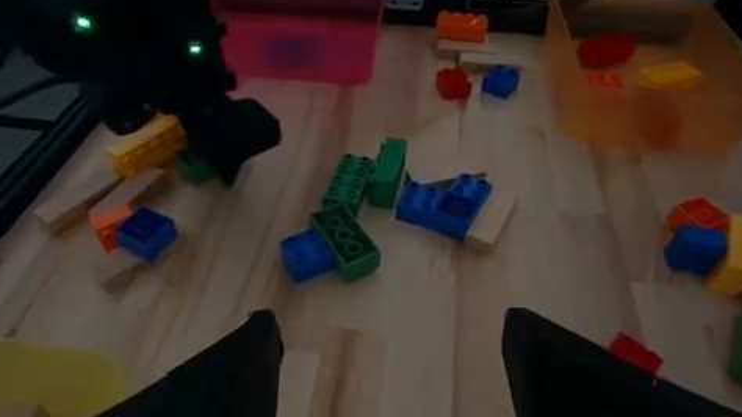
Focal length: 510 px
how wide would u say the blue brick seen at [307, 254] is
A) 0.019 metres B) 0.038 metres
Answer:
B) 0.038 metres
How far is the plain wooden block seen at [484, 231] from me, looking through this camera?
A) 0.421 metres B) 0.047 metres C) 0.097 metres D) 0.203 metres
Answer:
A) 0.421 metres
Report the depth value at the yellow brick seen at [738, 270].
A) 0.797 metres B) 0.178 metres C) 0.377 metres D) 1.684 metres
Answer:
C) 0.377 metres
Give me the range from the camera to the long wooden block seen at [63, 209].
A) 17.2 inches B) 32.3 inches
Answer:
A) 17.2 inches
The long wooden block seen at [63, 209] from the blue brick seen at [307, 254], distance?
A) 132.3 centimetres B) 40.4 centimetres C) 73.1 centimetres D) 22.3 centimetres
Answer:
D) 22.3 centimetres
